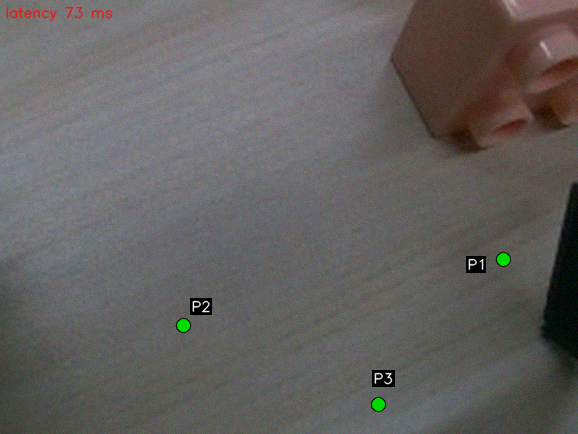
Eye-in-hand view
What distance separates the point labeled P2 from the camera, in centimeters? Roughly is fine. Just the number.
10
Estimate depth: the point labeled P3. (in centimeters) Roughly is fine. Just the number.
10
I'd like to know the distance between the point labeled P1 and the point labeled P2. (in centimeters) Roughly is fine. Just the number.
5
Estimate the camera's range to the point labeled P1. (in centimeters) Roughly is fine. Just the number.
11
